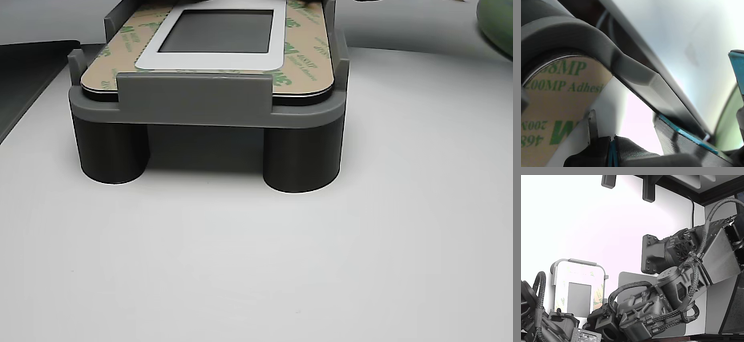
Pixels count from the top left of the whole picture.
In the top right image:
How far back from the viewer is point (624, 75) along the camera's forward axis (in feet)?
0.365

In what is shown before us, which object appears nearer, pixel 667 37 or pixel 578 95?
pixel 578 95

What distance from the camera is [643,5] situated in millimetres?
246

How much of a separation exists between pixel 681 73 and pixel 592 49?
25.0 centimetres

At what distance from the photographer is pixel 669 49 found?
302 millimetres

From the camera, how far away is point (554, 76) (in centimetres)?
8.8

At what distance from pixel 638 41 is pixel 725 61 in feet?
0.650

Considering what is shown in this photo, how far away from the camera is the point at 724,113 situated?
1.658 feet

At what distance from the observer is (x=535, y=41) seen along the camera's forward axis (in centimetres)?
8.5

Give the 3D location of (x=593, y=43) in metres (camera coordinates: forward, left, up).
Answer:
(0.102, 0.015, 0.016)

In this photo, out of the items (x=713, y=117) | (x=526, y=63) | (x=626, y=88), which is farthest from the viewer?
(x=713, y=117)

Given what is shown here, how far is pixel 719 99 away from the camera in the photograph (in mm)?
460

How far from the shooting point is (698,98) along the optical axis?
401 millimetres

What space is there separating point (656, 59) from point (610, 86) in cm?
19.3

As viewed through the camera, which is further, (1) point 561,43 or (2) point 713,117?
(2) point 713,117

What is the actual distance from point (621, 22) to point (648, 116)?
12.7cm

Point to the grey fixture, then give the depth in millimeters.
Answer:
(606, 48), 108 millimeters

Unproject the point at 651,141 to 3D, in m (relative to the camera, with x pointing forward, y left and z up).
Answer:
(0.156, -0.011, -0.034)
